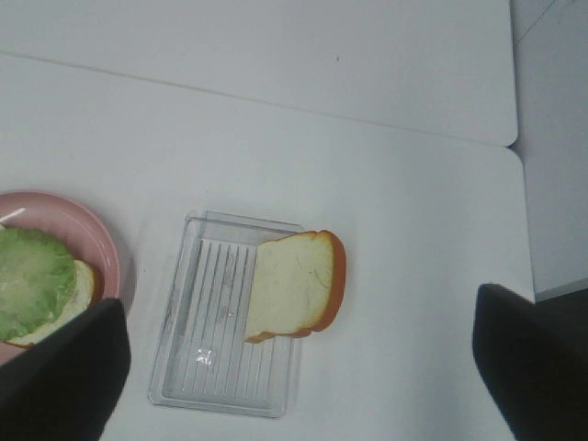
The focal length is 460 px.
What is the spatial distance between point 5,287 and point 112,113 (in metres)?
0.242

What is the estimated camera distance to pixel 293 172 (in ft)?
1.972

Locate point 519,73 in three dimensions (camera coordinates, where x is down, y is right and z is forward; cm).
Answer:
(-19.7, 34.1, 70.2)

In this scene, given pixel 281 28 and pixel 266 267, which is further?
pixel 281 28

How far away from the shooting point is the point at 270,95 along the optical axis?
0.640 metres

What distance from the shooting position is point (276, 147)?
611 millimetres

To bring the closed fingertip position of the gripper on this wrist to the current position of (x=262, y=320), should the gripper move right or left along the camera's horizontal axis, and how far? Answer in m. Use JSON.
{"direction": "left", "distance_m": 0.034}

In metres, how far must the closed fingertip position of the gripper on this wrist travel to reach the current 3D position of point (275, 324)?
0.358

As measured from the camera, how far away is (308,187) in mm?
595

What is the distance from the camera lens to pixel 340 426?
1.613ft

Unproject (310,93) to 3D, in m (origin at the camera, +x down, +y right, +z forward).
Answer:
(-0.156, 0.024, 0.652)

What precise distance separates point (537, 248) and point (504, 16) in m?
0.410

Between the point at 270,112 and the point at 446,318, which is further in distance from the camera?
the point at 270,112

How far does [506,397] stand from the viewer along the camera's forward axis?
106 millimetres

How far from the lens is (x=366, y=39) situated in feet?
2.308

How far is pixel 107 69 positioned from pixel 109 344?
58.5 cm

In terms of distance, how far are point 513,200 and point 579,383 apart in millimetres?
610

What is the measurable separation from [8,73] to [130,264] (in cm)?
30.0

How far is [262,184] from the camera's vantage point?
587mm

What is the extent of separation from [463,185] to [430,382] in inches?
10.43

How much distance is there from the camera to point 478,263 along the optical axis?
0.591m

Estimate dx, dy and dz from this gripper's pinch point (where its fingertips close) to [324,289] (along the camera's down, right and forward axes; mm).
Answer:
(49, 28, 307)

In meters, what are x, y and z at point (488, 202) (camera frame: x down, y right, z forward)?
(-0.001, 0.264, 0.629)

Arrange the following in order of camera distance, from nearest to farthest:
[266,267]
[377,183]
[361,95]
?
[266,267], [377,183], [361,95]

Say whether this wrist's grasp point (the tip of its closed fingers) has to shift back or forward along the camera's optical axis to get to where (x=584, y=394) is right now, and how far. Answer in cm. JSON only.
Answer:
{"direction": "back", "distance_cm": 4.1}

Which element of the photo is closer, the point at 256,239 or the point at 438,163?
the point at 256,239

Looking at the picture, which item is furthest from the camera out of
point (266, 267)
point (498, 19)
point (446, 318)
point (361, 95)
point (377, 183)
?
point (498, 19)
